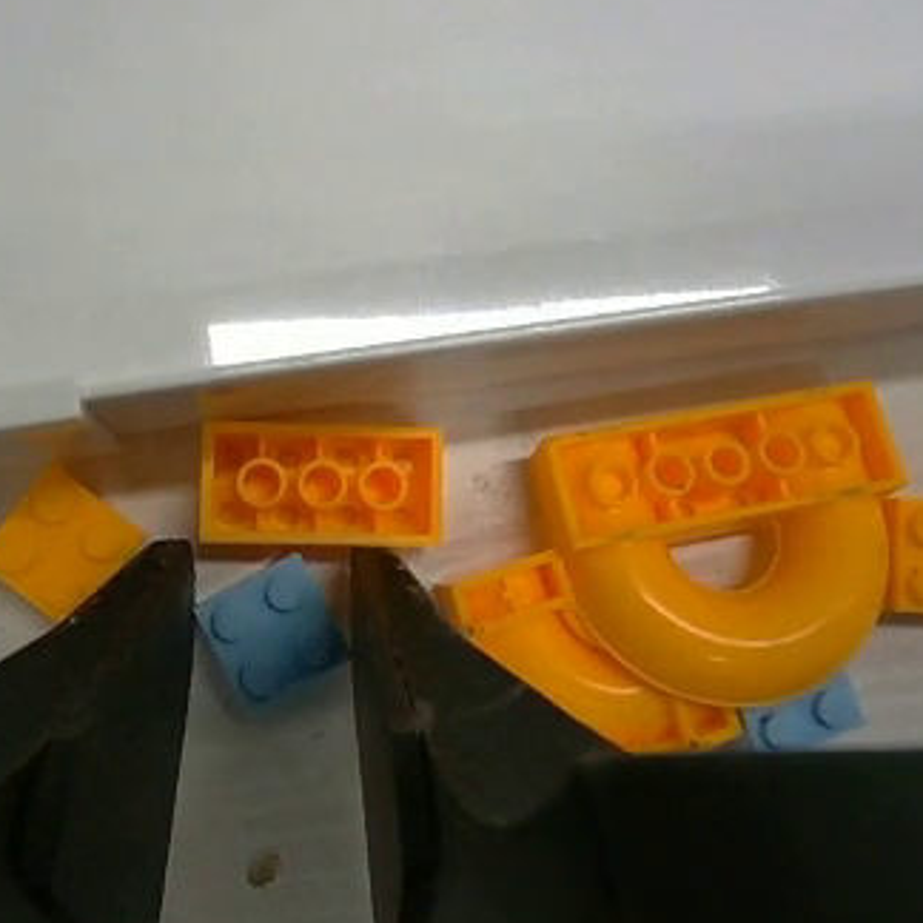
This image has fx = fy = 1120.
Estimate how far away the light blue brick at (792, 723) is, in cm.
16.0
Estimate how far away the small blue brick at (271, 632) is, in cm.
15.1
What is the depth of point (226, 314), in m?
0.154
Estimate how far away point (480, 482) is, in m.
0.158
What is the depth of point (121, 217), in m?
0.154
